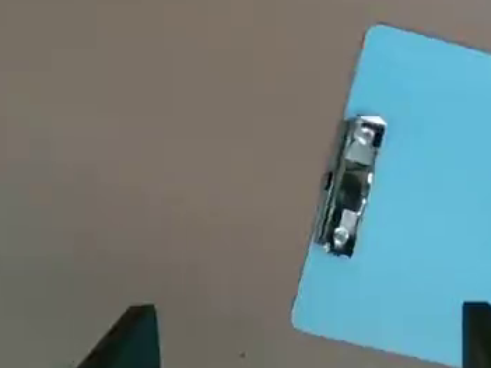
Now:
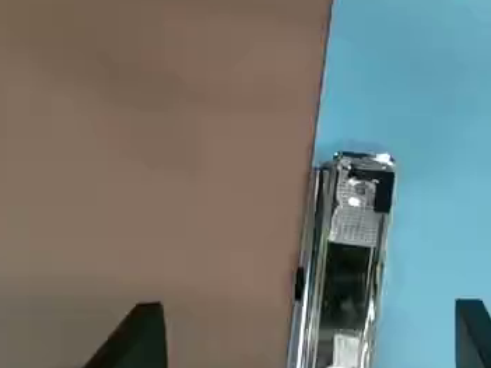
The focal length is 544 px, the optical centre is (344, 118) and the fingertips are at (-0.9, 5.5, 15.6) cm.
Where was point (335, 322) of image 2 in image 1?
[344, 203]
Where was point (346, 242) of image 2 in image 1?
[355, 161]
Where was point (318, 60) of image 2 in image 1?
[353, 60]
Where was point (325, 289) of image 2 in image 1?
[341, 184]
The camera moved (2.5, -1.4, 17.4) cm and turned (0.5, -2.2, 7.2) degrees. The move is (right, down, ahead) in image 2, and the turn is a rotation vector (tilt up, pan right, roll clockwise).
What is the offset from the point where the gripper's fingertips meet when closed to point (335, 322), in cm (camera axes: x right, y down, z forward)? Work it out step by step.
In image 1: (344, 203)
Lens distortion: small
Corrected for the turn = (344, 203) rotated by (-0.5, 2.2, -7.2) degrees = (376, 206)
Shift in y = 206 − 322 = -116 px
Pixels from centre = 206 − 118 = 88 px
Depth = (focal length × move down − pixels from centre × move ahead) / shift = (544 × (-1.4) − 88 × 17.4) / (-116) = (-761.6 − 1531.2) / (-116) = -2292.8 / (-116) = 19.8 cm
Right of the camera = (x − centre x) × depth / focal length = (335 − 344) × 19.8 / 544 = -0.3 cm
Down from the camera = (y − centre y) × depth / focal length = (322 − 118) × 19.8 / 544 = 7.4 cm
From the fingertips = (right, down, depth) − fingertips = (-0.3, 7.4, 19.8) − (-0.9, 5.5, 15.6) = (0.6, 1.9, 4.2) cm
Is that point where the fingertips would close? no
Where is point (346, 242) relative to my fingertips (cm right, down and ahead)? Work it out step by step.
In image 1: (355, 161)
Lens distortion: small
Corrected for the turn = (355, 161) rotated by (-0.5, 2.2, -7.2) degrees = (382, 163)
Shift in y = 163 − 242 = -79 px
Pixels from centre = 163 − 118 = 45 px
Depth = (focal length × move down − pixels from centre × move ahead) / shift = (544 × (-1.4) − 45 × 17.4) / (-79) = (-761.6 − 783) / (-79) = -1544.6 / (-79) = 19.6 cm
Right of the camera = (x − centre x) × depth / focal length = (346 − 344) × 19.6 / 544 = 0.1 cm
Down from the camera = (y − centre y) × depth / focal length = (242 − 118) × 19.6 / 544 = 4.5 cm
From the fingertips = (right, down, depth) − fingertips = (0.1, 4.5, 19.6) − (-0.9, 5.5, 15.6) = (1.0, -1.0, 4.0) cm
Is that point where the fingertips would close? no
